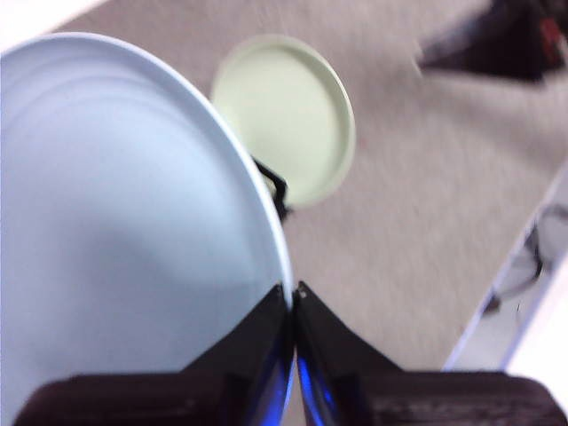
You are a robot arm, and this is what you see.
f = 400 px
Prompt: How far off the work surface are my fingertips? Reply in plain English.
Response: The drop is 13.4in.

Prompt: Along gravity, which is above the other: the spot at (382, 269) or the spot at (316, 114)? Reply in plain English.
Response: The spot at (316, 114) is higher.

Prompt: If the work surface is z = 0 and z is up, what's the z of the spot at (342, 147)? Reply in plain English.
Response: It's 4.5in up.

